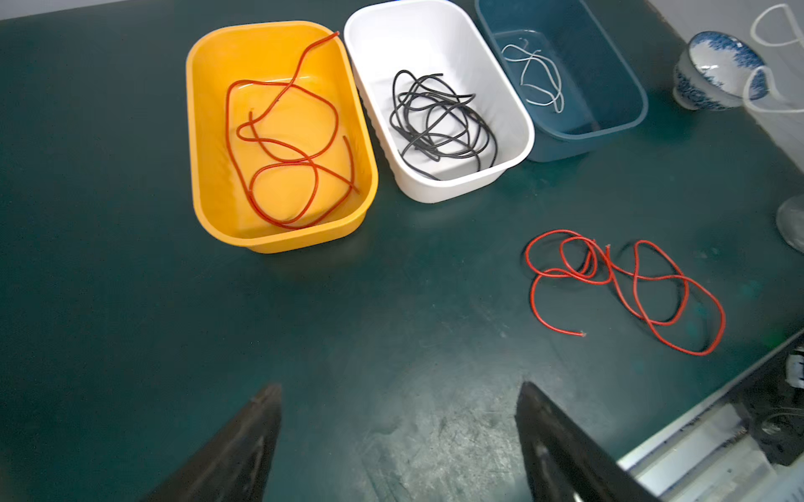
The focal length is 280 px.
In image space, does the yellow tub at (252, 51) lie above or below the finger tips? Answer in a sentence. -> The yellow tub at (252, 51) appears above the finger tips in the camera image.
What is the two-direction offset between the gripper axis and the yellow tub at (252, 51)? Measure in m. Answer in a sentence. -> The alignment correction needed for the yellow tub at (252, 51) in the end effector's frame is 0.163 meters left and 0.127 meters up.
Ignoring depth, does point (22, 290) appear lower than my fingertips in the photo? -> No.
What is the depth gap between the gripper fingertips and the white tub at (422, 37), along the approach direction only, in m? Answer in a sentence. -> The fingertips would draw level with the white tub at (422, 37) after a forward move of 0.407 meters.
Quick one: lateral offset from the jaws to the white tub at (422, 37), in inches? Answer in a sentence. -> Laterally, the white tub at (422, 37) lies away from the gripper tips by 1.7 inches right.
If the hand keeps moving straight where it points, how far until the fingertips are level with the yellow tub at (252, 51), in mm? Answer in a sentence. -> The axial distance from the jaws to the yellow tub at (252, 51) is 329 millimeters.
